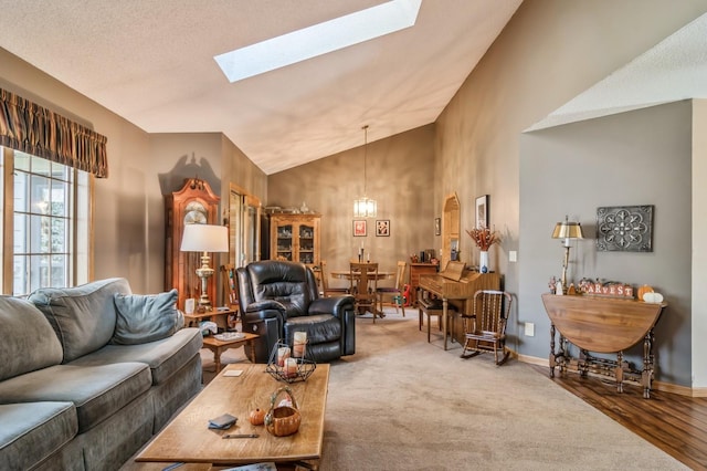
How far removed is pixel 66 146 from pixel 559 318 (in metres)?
4.40

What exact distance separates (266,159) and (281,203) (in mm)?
1372

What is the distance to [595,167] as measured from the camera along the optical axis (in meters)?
3.68

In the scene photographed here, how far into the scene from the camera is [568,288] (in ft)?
12.1

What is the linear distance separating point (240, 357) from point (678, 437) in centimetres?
358

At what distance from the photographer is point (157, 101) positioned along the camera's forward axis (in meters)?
3.84

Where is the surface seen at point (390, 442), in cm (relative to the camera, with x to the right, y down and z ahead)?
(22, 121, 227)

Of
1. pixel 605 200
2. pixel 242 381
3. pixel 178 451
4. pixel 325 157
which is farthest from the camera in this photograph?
pixel 325 157

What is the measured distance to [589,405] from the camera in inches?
113

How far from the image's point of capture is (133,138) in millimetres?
4324

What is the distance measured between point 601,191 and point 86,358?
4356 millimetres

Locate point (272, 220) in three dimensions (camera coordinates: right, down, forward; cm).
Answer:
(-157, -29, 748)

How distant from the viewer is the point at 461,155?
6121 millimetres

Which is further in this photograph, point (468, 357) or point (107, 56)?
point (468, 357)

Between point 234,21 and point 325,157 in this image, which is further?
point 325,157

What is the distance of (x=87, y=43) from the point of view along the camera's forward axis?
8.81 feet

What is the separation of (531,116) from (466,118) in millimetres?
2081

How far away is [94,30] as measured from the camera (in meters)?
2.56

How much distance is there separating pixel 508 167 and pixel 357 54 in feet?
6.72

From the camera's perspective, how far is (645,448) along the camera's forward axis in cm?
225

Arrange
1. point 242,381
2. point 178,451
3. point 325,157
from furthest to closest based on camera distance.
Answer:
point 325,157 > point 242,381 > point 178,451

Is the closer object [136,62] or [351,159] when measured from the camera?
[136,62]

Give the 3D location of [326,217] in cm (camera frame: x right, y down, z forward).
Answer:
(-56, -38, 801)
